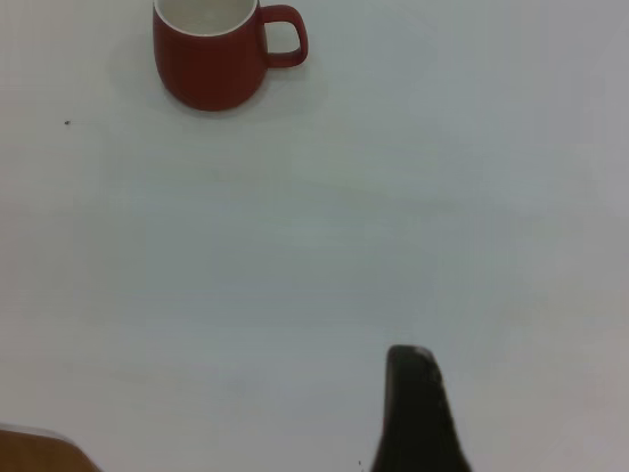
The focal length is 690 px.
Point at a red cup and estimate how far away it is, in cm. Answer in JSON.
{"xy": [209, 42], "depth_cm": 49.8}
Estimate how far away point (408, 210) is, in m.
0.522
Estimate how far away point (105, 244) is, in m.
0.509
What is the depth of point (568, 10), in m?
0.616
